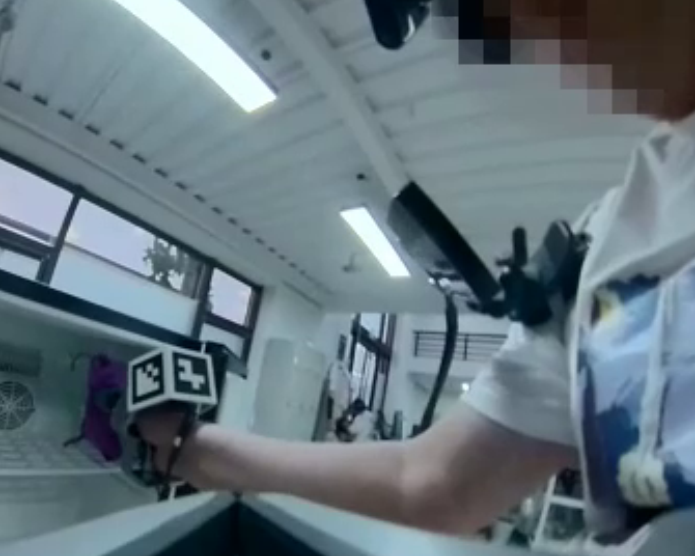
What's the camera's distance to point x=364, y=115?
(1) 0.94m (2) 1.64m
2
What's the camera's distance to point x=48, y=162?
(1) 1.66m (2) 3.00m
1
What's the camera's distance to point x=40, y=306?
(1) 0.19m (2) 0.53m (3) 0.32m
1
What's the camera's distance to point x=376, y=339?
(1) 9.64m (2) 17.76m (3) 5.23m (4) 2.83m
3
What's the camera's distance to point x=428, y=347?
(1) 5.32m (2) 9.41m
1
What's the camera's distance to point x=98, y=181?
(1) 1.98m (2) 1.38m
1
